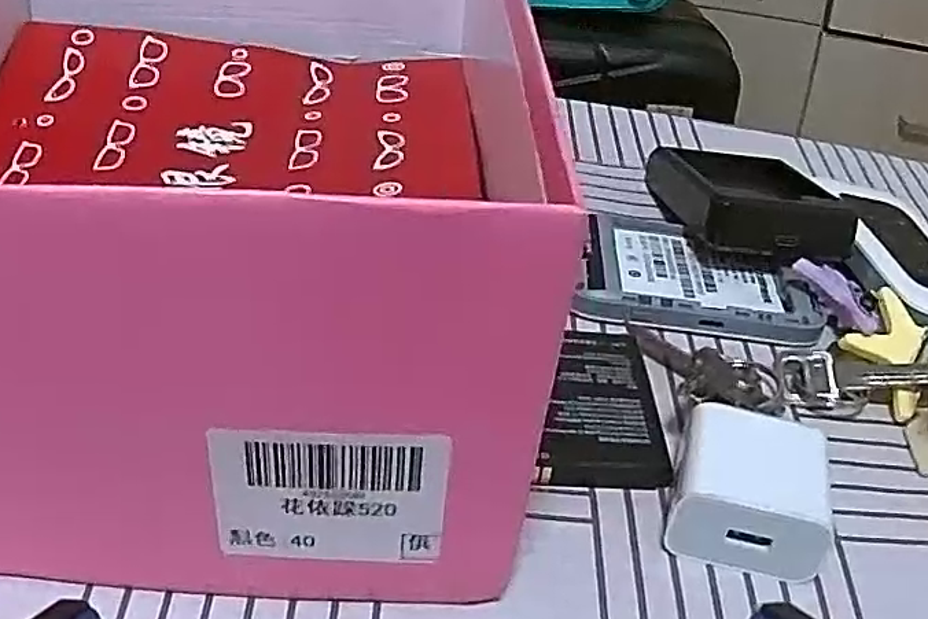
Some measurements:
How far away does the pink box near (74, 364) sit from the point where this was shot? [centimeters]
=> Approximately 20.4 cm
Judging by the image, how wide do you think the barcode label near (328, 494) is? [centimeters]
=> Approximately 5.2 cm
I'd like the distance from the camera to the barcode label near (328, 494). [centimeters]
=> Approximately 22.5 cm
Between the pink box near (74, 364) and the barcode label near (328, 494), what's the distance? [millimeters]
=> Approximately 62 mm
